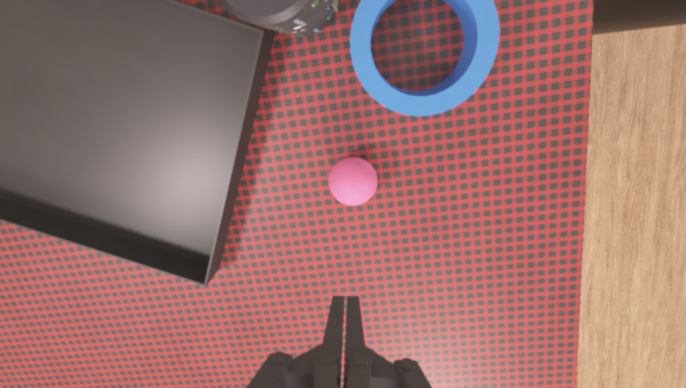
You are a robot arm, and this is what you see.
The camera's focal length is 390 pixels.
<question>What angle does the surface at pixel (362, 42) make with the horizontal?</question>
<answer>0°.</answer>
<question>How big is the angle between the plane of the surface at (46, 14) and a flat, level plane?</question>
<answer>0°.</answer>
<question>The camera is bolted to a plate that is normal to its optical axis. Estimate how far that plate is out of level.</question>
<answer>20°.</answer>
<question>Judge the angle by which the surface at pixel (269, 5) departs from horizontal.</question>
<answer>0°.</answer>
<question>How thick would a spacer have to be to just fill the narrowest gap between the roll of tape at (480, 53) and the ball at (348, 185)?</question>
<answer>2 in.</answer>
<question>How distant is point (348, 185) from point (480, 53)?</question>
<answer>6 in.</answer>
